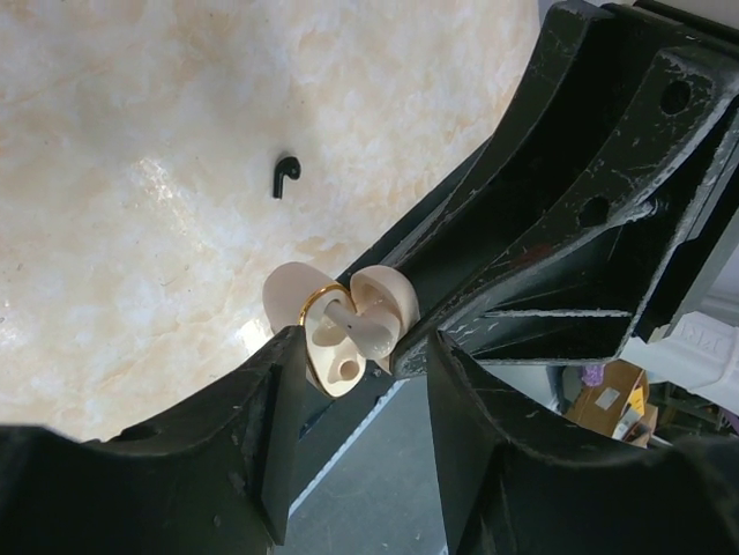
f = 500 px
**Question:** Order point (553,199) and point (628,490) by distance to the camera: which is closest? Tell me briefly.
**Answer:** Point (628,490) sits closer.

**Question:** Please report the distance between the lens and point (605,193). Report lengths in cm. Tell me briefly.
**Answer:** The camera is 13.4 centimeters from point (605,193).

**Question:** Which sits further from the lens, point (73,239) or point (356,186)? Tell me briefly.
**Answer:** Point (356,186) is the farther one.

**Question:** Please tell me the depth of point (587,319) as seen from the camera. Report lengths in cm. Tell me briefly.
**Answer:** 17.2 centimeters, roughly.

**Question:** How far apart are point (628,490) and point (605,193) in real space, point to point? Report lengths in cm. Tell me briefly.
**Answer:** About 11.3 centimeters apart.

